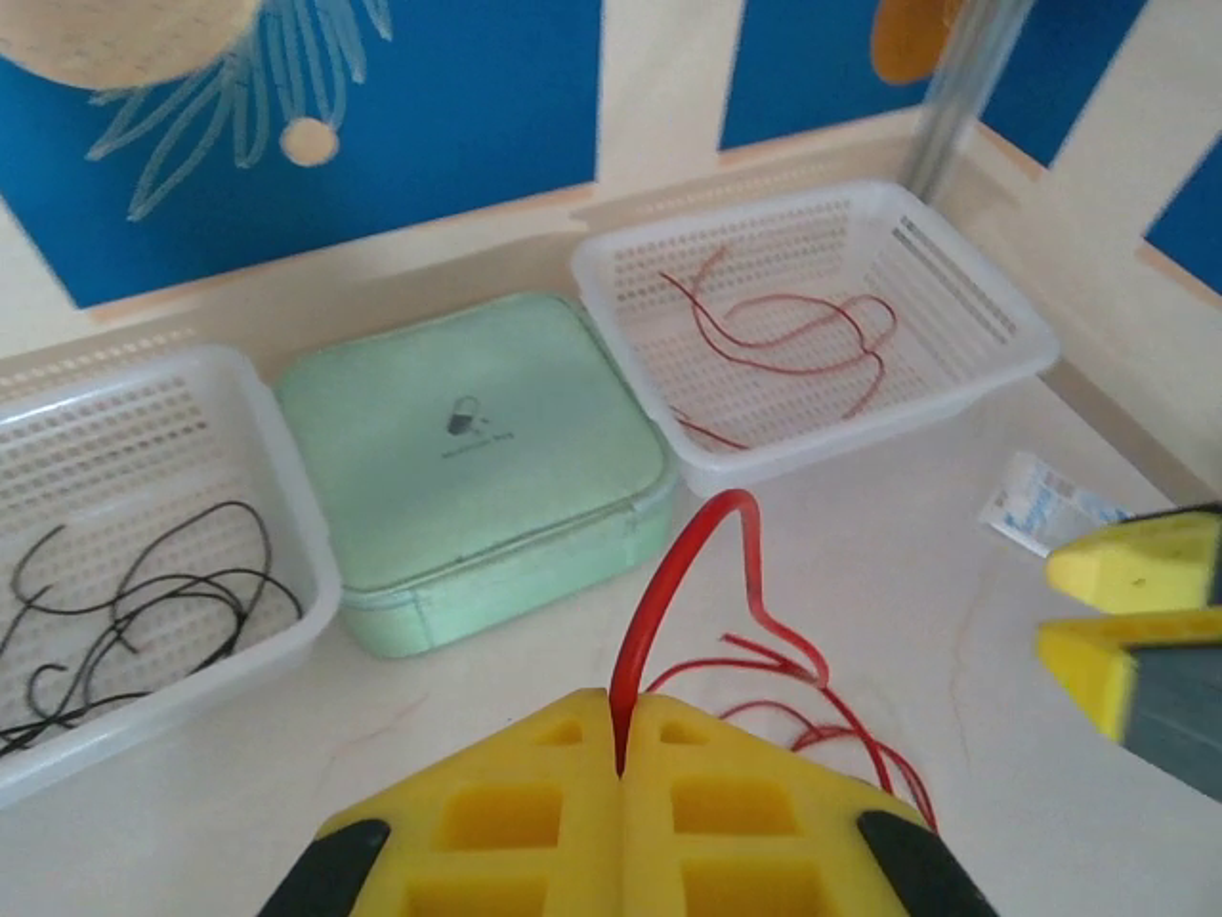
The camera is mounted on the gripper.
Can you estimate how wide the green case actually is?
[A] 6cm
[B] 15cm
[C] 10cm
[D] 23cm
[D]
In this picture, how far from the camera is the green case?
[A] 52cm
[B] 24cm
[A]
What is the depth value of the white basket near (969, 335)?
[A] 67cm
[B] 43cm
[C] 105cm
[A]
